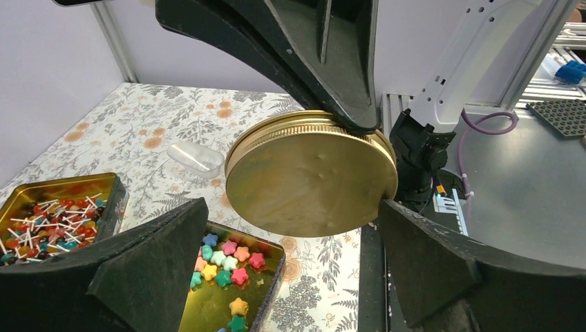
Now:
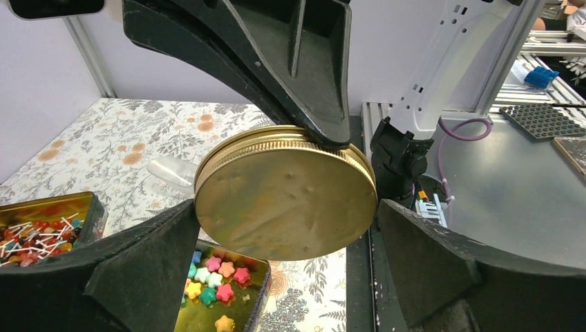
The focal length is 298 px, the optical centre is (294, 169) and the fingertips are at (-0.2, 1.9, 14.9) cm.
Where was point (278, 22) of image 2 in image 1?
[305, 7]
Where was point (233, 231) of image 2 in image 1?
[259, 208]
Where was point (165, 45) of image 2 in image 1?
[195, 31]
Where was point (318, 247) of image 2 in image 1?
[338, 226]
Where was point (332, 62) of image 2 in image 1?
[358, 48]
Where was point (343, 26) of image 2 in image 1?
[370, 11]
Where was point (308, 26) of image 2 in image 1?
[335, 11]
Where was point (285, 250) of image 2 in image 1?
[306, 228]
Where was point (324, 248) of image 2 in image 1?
[343, 226]
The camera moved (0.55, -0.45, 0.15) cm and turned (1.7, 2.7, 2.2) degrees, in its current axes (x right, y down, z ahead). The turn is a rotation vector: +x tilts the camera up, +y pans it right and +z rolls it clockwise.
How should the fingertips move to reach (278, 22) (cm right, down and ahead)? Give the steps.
In image 1: (305, 7)
Lens distortion: small
With the camera's turn undone = (305, 7) rotated by (-1.7, -2.7, -2.2) degrees = (285, 18)
Parallax in x = 285 - 278 = 7 px, too small to triangulate
Depth ~ 13.5 cm
Right of the camera = (x - centre x) * depth / focal length = (278 - 294) * 13.5 / 298 = -0.7 cm
Down from the camera = (y - centre y) * depth / focal length = (22 - 169) * 13.5 / 298 = -6.7 cm
From the fingertips = (right, down, depth) - fingertips = (-0.7, -6.7, 13.5) - (-0.2, 1.9, 14.9) = (-0.5, -8.6, -1.4) cm
Would the fingertips close on that exact spot? no
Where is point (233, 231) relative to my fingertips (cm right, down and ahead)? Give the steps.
In image 1: (259, 208)
Lens distortion: small
With the camera's turn undone = (259, 208) rotated by (-1.7, -2.7, -2.2) degrees = (246, 219)
Parallax in x = 246 - 233 = 13 px
Pixels from centre = 246 - 294 = -48 px
Depth = (focal length * move right - pixels from centre * move ahead) / parallax = (298 * 0.55 - (-48) * 0.15) / 13 = (163.9 - (-7.2)) / 13 = 171.1 / 13 = 13.2 cm
Right of the camera = (x - centre x) * depth / focal length = (233 - 294) * 13.2 / 298 = -2.7 cm
Down from the camera = (y - centre y) * depth / focal length = (231 - 169) * 13.2 / 298 = 2.7 cm
From the fingertips = (right, down, depth) - fingertips = (-2.7, 2.7, 13.2) - (-0.2, 1.9, 14.9) = (-2.5, 0.8, -1.7) cm
Would the fingertips close on that exact spot? maybe
